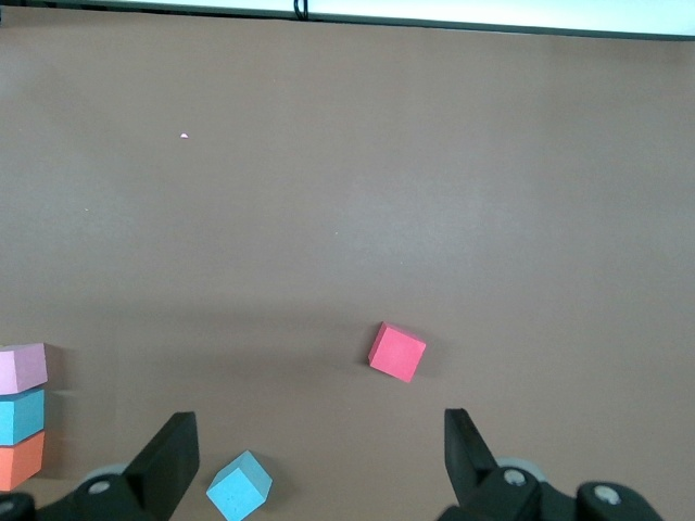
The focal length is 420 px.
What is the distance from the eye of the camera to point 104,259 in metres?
0.636

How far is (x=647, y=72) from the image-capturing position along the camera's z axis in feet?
2.061

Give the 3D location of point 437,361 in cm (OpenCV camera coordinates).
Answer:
(13.1, 15.0, 63.2)

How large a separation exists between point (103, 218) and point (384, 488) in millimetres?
593

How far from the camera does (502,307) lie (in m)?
0.631

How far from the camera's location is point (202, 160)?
0.634m

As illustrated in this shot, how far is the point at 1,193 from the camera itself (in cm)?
63.7

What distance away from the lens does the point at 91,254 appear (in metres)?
0.636

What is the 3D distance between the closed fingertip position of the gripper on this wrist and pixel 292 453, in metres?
0.529

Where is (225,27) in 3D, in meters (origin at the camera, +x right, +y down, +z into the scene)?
(-0.189, -0.357, 0.633)

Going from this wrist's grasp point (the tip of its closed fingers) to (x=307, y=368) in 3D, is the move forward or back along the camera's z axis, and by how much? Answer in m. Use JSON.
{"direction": "forward", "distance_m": 0.470}

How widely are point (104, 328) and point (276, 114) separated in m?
0.417

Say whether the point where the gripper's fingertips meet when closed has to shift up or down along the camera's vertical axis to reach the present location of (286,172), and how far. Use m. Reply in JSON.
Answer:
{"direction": "up", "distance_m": 0.196}

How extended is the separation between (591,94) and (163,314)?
72.8 centimetres

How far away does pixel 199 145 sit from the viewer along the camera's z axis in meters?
0.634

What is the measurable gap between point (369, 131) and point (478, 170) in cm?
17.4

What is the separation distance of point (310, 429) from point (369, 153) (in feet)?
1.397

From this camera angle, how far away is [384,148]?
63.2 centimetres

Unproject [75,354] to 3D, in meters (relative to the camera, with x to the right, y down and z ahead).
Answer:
(-0.420, 0.141, 0.636)

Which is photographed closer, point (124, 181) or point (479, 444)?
point (479, 444)

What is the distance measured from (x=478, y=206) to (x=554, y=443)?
0.377 m

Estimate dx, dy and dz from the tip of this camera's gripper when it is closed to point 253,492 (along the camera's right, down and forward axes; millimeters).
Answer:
(-122, 257, 409)

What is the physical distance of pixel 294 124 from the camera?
2.076ft

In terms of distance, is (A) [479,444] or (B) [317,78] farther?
(B) [317,78]
